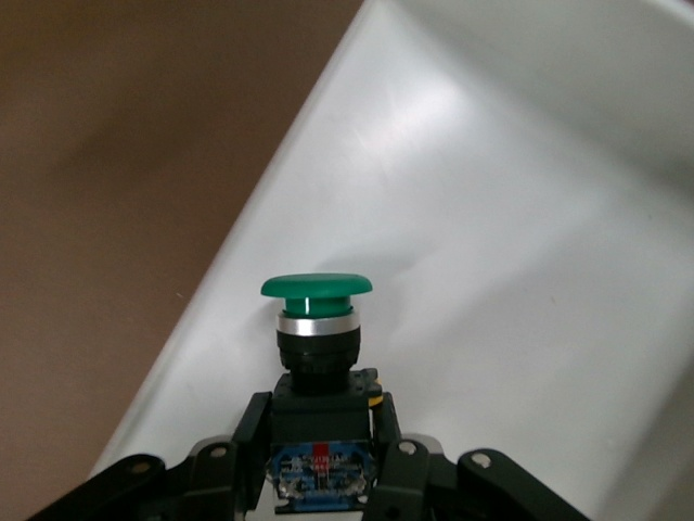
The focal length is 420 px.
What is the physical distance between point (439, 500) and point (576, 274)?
0.123 m

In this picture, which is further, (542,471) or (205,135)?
(205,135)

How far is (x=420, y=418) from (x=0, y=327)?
10.63 inches

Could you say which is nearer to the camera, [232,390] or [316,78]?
[232,390]

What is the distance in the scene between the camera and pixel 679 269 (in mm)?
183

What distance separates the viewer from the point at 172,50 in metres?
0.260

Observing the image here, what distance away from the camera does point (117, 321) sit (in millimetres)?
267

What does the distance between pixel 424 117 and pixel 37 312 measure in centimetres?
26.6

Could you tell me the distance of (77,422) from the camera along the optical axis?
0.269 metres

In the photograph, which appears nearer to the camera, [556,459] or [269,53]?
[556,459]

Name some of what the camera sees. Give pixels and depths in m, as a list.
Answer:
- button (317, 315): 0.139 m

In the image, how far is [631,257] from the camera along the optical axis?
18.3cm

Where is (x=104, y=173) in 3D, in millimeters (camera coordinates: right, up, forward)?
(-155, 56, 263)

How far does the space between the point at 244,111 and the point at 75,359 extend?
193mm

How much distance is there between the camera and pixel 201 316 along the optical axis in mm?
180

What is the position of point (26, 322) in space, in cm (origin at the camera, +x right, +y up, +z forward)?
(-20.8, -3.9, 26.7)

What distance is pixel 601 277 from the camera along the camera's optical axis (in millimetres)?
183

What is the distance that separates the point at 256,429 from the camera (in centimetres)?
13.2
